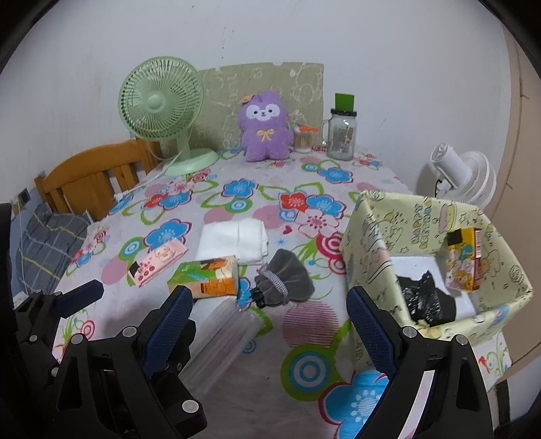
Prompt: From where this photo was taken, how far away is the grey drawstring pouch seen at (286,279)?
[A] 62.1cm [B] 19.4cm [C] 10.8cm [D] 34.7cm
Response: [B]

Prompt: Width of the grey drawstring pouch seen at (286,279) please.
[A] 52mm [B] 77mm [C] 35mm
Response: [A]

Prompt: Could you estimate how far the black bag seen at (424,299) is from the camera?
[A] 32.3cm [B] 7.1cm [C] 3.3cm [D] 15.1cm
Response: [D]

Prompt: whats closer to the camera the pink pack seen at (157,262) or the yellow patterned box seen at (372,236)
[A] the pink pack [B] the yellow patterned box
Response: [B]

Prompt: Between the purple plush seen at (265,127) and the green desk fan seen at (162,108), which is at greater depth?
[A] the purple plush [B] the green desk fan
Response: [A]

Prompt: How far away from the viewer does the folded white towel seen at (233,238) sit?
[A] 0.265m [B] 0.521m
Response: [A]

